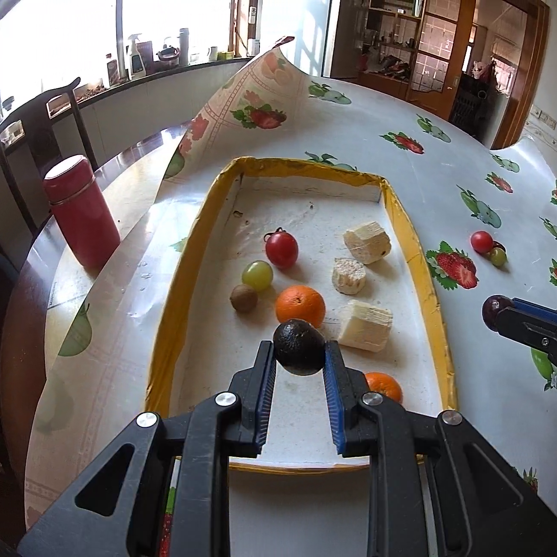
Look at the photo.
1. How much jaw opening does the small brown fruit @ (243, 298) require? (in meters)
approx. 0.020 m
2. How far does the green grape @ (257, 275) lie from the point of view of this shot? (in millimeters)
approx. 196 mm
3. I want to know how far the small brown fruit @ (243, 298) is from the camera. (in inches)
approx. 7.2 in
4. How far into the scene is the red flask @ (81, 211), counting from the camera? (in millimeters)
approx. 196 mm
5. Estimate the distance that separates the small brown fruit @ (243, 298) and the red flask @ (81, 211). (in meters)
approx. 0.206 m
